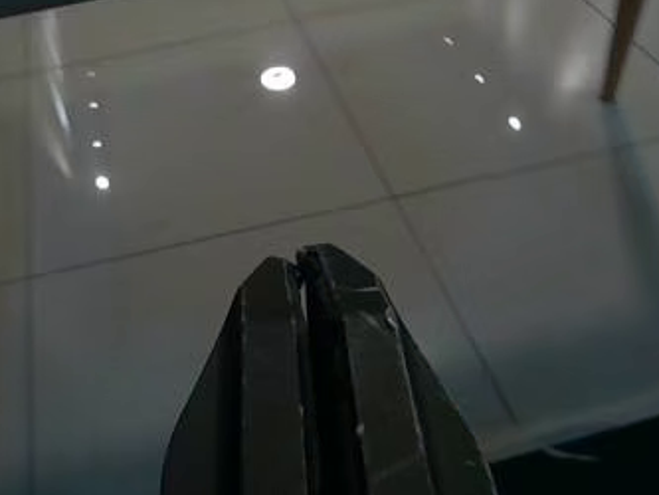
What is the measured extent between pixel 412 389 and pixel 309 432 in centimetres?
1.1

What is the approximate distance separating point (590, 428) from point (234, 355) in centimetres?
94.4

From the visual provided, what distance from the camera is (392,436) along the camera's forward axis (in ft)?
0.25

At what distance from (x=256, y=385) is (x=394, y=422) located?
14 mm

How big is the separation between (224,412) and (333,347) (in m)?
0.01

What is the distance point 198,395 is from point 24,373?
102.9 cm

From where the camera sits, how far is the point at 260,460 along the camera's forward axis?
0.07m

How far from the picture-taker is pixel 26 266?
1157mm

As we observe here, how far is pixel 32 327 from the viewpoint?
108.2 cm

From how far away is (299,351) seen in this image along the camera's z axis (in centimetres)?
8.5

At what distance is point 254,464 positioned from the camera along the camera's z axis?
0.07 metres

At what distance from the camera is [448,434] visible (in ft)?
0.26

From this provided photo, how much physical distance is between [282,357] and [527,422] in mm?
930

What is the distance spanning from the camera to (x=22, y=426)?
97.6 centimetres

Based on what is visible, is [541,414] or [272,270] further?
[541,414]

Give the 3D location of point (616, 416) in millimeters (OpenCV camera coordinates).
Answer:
(319, 187, 969)

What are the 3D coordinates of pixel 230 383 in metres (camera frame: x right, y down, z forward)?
(-0.010, 0.013, 0.081)

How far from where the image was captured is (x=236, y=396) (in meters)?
0.08

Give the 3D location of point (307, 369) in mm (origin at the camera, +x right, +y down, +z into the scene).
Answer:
(-2, 12, 83)
